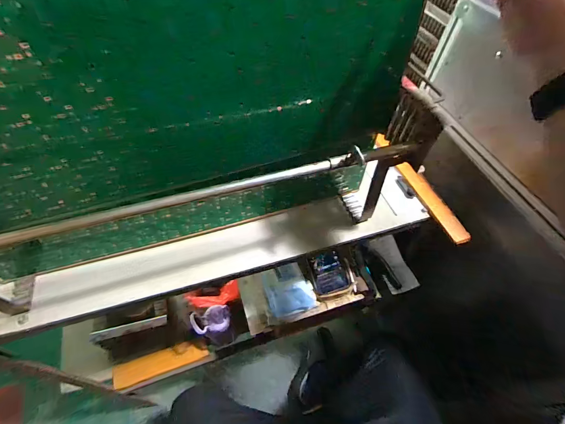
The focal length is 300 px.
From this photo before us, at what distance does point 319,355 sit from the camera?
103.0 cm

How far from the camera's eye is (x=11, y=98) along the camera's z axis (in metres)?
0.261

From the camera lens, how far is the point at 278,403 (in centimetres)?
100.2

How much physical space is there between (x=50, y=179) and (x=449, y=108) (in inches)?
24.91

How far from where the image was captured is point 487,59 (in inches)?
18.88

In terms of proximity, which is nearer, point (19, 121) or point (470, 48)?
point (19, 121)

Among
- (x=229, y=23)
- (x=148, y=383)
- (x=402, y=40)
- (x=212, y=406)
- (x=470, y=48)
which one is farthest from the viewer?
(x=212, y=406)

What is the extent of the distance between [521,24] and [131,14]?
0.323 meters

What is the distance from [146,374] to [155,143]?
2.264ft

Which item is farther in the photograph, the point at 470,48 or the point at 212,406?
the point at 212,406

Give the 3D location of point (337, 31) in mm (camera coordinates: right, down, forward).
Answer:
(57, -187, 312)

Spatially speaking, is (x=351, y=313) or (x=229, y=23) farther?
(x=351, y=313)

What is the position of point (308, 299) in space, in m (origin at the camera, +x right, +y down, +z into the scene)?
(0.055, 0.185, 0.638)

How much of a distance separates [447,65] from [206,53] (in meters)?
0.472

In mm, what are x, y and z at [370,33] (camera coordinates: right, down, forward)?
(95, -193, 326)

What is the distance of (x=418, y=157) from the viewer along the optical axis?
0.400 meters

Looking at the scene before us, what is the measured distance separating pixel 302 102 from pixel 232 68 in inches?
3.79

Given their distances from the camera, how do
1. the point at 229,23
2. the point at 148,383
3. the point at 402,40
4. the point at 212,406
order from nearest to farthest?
the point at 229,23 < the point at 402,40 < the point at 148,383 < the point at 212,406

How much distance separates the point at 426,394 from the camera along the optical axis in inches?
25.59

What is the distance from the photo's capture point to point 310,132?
0.398 meters

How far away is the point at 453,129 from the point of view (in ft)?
1.840

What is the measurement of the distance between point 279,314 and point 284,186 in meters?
0.284

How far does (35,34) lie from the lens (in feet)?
0.777
